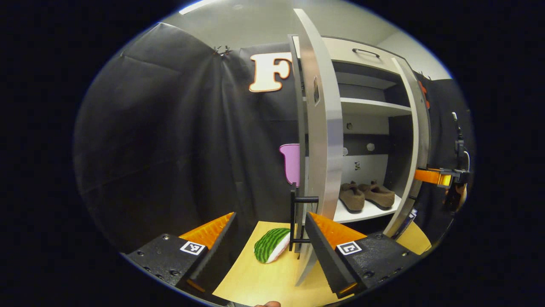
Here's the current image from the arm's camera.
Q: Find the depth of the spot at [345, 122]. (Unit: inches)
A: 21.6 inches.
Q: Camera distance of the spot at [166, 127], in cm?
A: 35.1 centimeters.
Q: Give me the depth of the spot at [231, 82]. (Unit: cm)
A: 64.7 centimeters.
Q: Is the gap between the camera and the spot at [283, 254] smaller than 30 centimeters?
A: Nope.
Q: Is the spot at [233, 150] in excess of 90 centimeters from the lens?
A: Nope.
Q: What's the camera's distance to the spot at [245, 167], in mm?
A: 750 millimeters.
